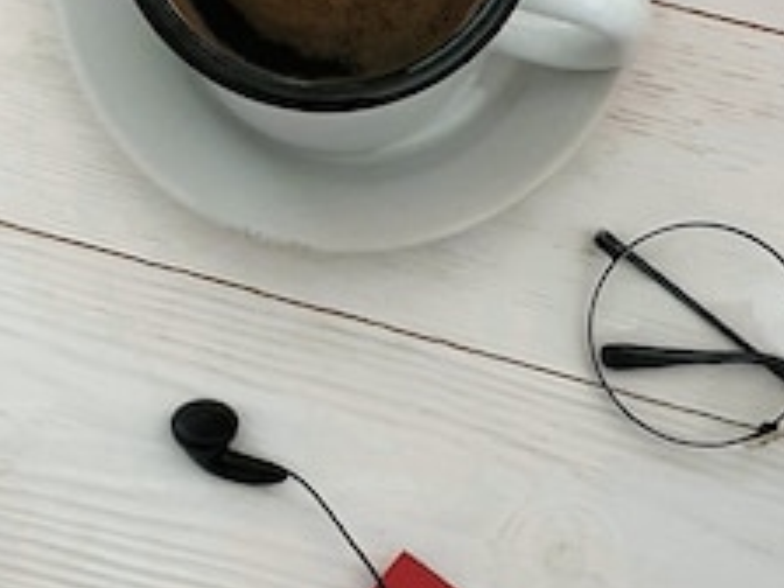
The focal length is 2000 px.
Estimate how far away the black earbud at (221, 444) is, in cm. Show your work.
Edges: (184, 402), (262, 490)
True size ~ 4.0 cm
Size in the image = sqrt((262 - 184)**2 + (490 - 402)**2) = 118 px
Distance = focal length * true size / size in the image = 2000 * 4.0 / 118 = 67.8 cm
